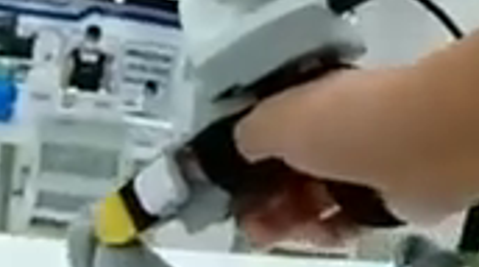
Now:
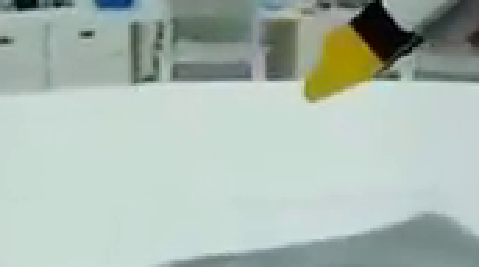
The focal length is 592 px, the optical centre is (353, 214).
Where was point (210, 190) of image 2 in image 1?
out of view
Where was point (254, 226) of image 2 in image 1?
out of view
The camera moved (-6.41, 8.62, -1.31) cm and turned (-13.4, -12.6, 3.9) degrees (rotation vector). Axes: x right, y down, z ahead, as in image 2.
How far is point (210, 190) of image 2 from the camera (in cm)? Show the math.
Match in image 1: out of view, so can't triangulate
Depth by eye: about 58.5 cm
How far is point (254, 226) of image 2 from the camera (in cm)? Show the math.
Match in image 1: out of view, so can't triangulate
Depth by eye: about 51.2 cm
